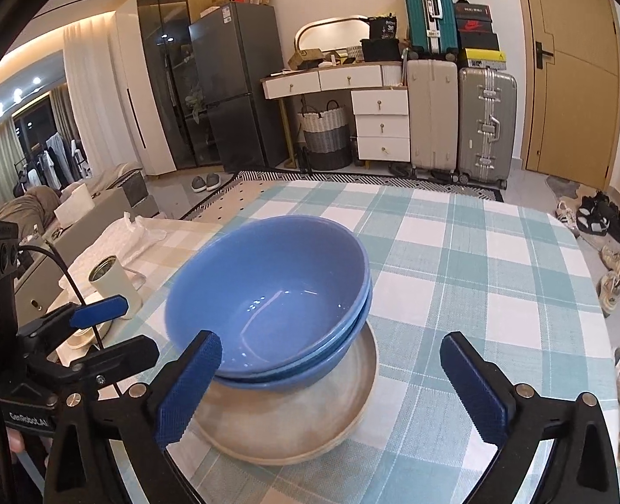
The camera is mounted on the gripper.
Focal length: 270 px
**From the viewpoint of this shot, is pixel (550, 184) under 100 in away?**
Yes

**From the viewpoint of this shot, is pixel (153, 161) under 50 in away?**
No

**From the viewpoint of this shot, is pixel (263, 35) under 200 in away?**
Yes

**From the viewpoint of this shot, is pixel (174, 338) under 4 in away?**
No

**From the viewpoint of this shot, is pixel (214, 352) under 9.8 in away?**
Yes

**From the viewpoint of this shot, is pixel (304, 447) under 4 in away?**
No

